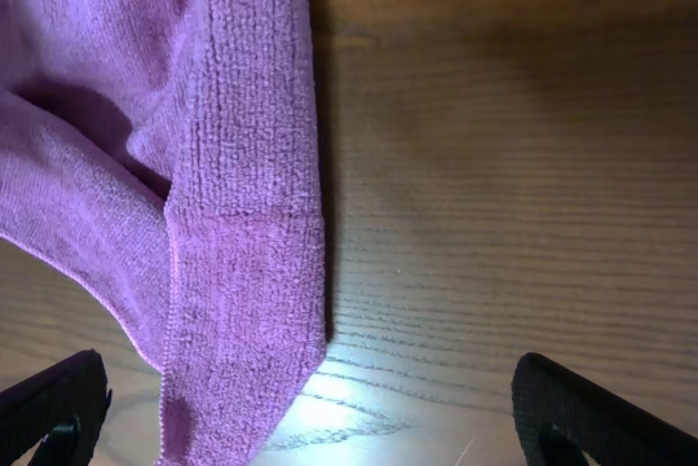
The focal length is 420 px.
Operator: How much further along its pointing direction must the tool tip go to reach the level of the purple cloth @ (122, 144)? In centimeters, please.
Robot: Only counting the approach direction, the purple cloth @ (122, 144) is forward of the fingertip plane by 14.1 centimeters.
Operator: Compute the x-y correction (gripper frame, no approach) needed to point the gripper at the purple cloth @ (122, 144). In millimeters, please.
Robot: Aligning the claw with the purple cloth @ (122, 144) in the gripper's frame takes 94 millimeters left and 22 millimeters up.
